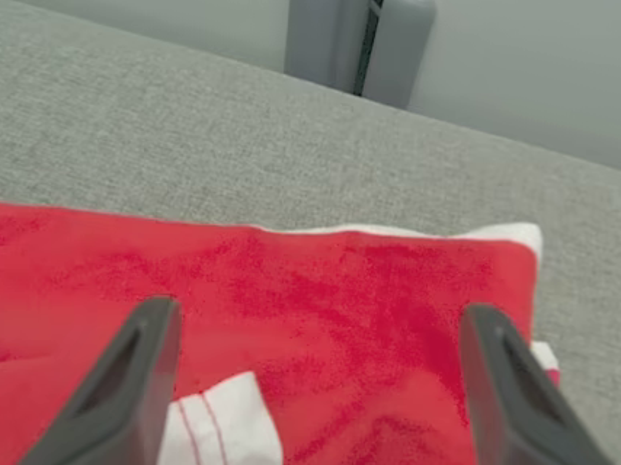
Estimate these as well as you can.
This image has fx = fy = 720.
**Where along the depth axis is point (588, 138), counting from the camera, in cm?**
Around 57.1 centimeters.

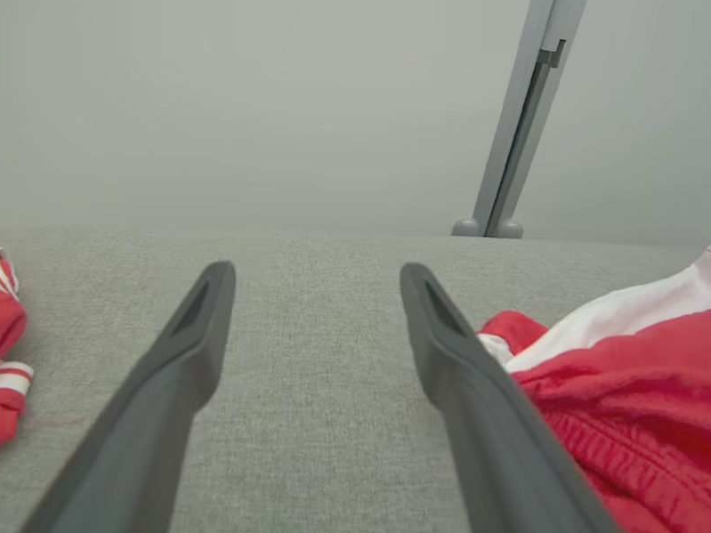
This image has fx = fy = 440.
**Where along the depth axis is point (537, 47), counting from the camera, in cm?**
Around 56.3 centimeters.

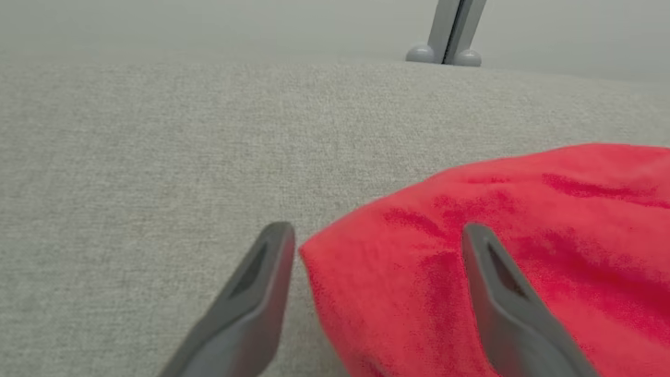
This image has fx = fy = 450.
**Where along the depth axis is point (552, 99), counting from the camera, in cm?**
Around 31.2 centimeters.

